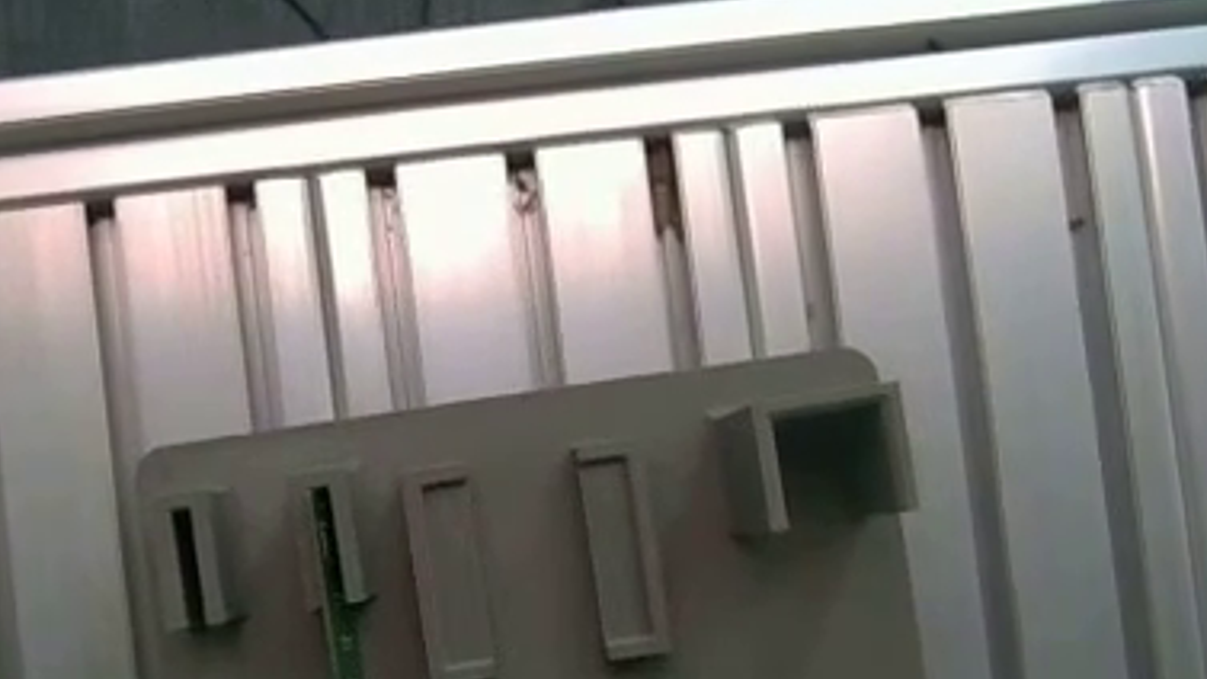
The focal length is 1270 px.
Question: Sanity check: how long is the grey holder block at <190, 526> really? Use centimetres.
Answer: 3 cm.

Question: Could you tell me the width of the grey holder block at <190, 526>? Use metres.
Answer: 0.02 m.

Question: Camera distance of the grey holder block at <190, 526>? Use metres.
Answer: 0.33 m.

